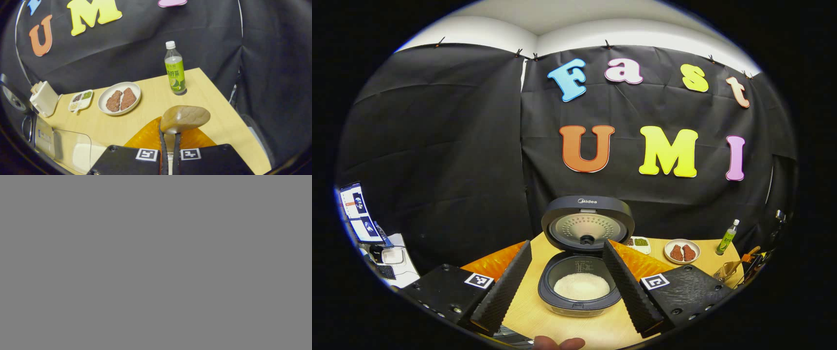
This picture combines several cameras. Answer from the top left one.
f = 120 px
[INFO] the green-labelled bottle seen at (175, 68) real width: 5.8 cm
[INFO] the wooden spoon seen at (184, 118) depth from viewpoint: 8.1 cm
